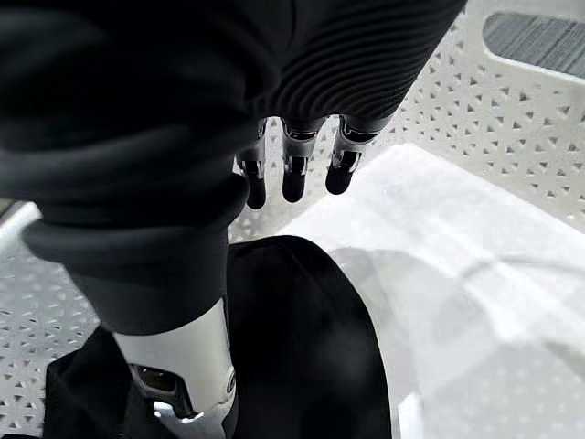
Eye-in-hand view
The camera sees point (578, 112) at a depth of 17 centimeters.
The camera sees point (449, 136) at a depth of 27 centimeters.
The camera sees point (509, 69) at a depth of 19 centimeters.
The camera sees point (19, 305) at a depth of 17 centimeters.
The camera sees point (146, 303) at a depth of 6 centimeters.
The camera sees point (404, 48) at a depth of 7 centimeters.
